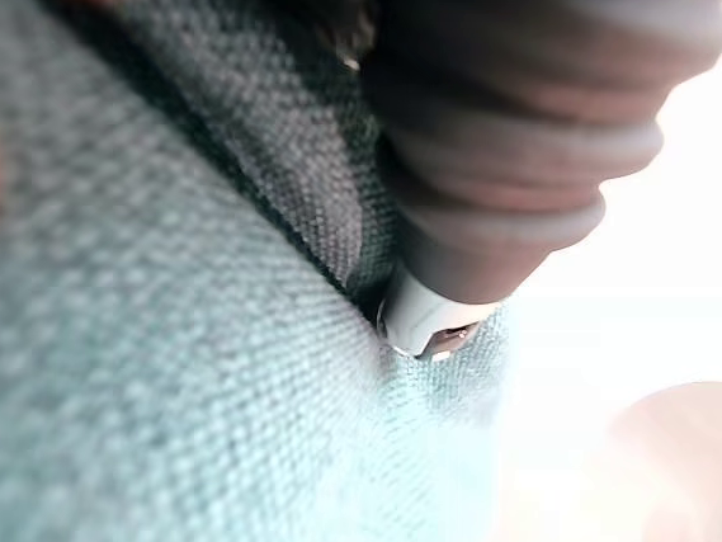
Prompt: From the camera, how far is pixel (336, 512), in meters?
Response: About 0.100m

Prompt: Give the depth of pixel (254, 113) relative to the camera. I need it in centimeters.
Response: About 7.1cm

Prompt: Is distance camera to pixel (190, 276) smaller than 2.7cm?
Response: No

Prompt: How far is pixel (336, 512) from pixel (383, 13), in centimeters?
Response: About 11.2cm

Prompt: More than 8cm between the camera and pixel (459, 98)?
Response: No

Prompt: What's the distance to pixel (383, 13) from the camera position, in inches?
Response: About 2.5in

